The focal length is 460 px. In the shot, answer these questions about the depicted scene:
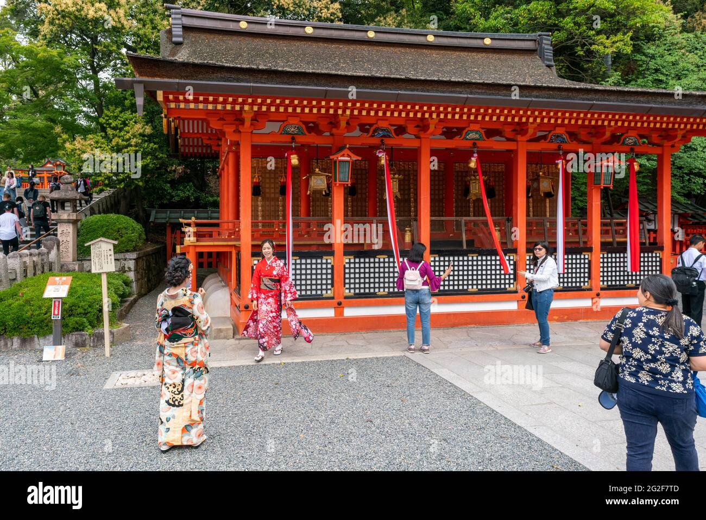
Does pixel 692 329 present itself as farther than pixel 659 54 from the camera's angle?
No

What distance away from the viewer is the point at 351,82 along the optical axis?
8391 mm

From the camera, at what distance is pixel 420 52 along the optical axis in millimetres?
12695

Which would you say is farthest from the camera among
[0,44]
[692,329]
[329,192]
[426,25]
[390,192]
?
[426,25]

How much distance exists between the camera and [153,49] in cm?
1730

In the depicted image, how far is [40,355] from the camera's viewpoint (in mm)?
7746

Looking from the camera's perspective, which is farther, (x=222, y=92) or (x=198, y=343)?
(x=222, y=92)

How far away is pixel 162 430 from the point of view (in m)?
4.34

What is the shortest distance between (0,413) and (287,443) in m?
3.54

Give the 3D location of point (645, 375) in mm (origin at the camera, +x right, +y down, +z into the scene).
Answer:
(2015, 793, 3168)

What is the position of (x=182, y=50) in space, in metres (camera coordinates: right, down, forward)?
(-3.97, -4.88, 10.73)

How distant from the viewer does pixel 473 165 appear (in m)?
10.1

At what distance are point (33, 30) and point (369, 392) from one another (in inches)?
898

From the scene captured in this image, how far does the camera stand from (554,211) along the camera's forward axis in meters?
13.4

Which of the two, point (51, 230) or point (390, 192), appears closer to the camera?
point (390, 192)

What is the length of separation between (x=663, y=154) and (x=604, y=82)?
8.51 metres

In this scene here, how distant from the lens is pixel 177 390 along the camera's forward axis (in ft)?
14.4

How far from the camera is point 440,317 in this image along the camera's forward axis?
31.9ft

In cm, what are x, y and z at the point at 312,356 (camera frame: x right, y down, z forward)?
(-68, 160, 768)

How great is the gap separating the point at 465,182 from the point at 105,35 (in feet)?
50.6

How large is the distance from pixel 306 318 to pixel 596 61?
17.2m

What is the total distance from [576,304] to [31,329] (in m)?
11.0

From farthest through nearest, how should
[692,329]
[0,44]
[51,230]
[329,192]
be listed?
[0,44]
[51,230]
[329,192]
[692,329]
